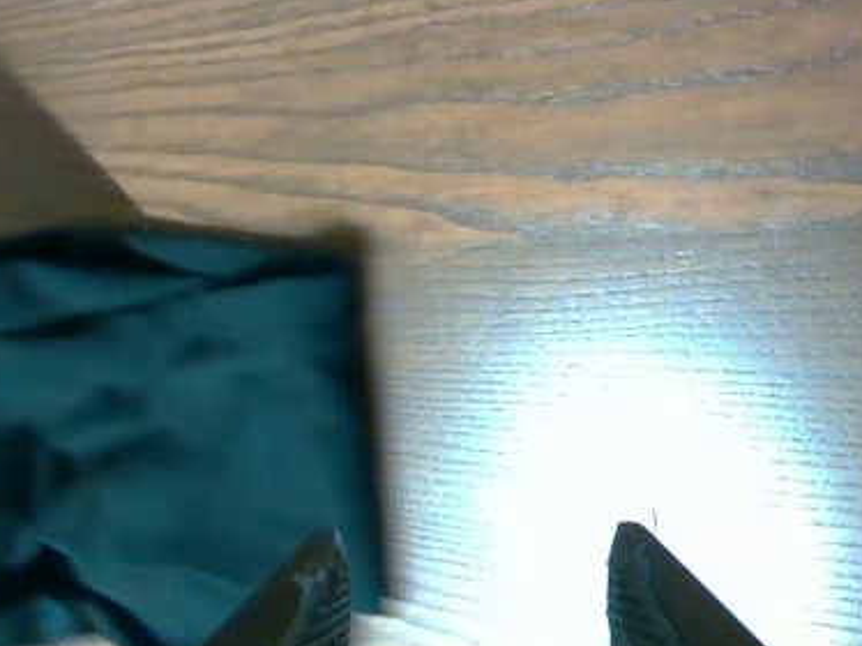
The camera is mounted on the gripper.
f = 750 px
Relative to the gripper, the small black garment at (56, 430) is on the left.
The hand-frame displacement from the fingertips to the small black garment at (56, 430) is 22.1 cm to the left, 14.9 cm down and 25.7 cm forward.
